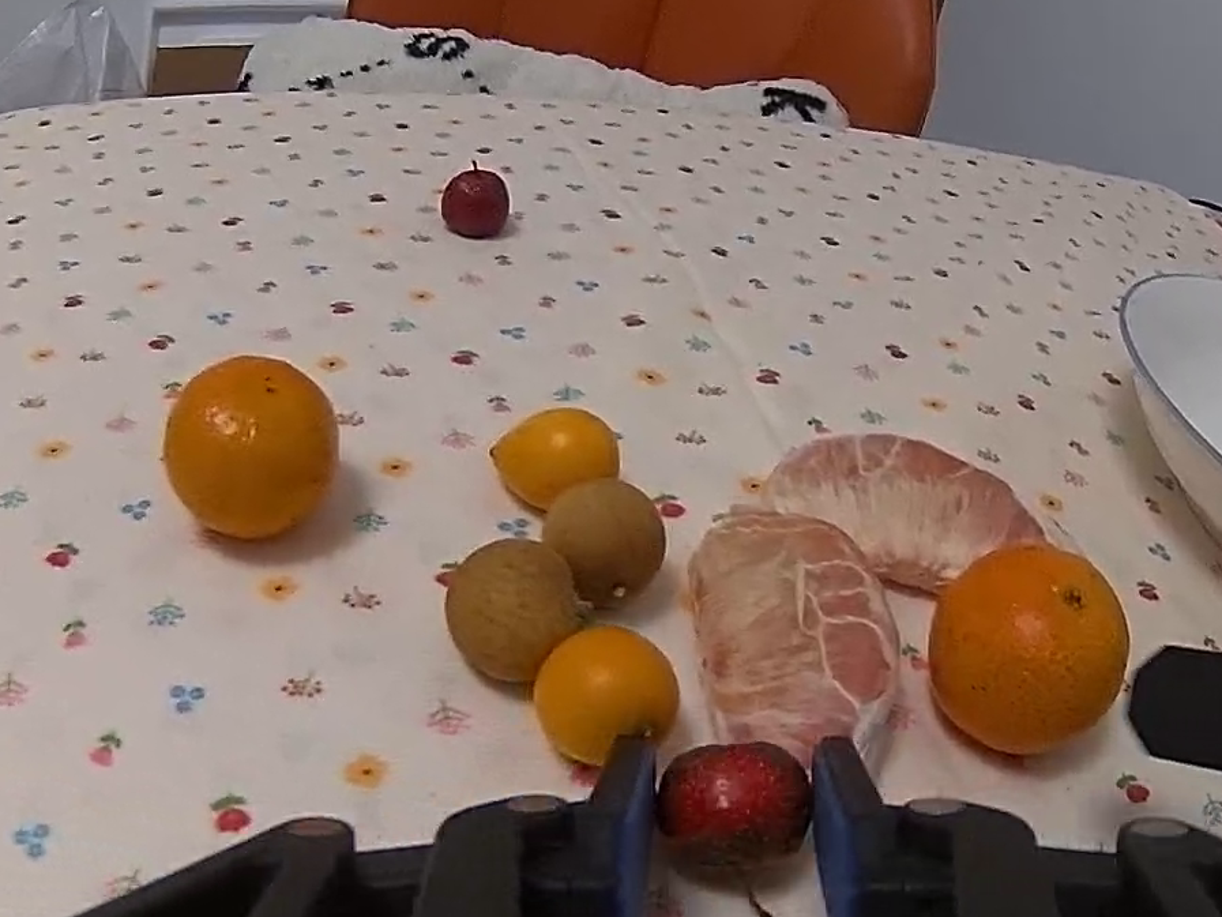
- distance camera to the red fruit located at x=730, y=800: 0.145m
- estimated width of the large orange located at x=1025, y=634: 0.041m
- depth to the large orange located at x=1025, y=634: 0.184m
